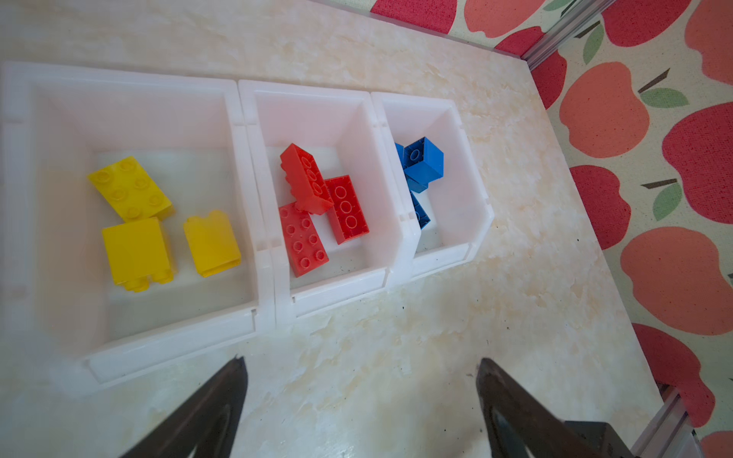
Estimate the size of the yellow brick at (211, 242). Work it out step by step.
Actual span ≈ 4.2 cm
Opposite edges: (204, 218), (221, 271)
Apparent span = √((221 - 204)² + (271 - 218)²) = 56 px
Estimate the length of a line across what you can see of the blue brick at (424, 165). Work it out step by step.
Actual span ≈ 4.7 cm
Opposite edges: (413, 143), (432, 180)
Apparent span = √((432 - 413)² + (180 - 143)²) = 42 px
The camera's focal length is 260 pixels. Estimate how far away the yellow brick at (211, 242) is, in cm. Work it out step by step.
Distance from the camera = focal length · actual span / apparent span = 260 · 4.2 / 56 = 19.5 cm
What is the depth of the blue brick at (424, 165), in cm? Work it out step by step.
Distance from the camera = focal length · actual span / apparent span = 260 · 4.7 / 42 = 29.1 cm
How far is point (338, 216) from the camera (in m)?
0.273
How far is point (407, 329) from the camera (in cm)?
29.1
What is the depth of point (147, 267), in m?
0.181
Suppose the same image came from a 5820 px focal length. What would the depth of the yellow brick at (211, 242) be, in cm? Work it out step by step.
Distance from the camera = focal length · actual span / apparent span = 5820 · 4.2 / 56 = 436.5 cm
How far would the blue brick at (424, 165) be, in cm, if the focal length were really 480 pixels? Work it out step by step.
Distance from the camera = focal length · actual span / apparent span = 480 · 4.7 / 42 = 53.7 cm
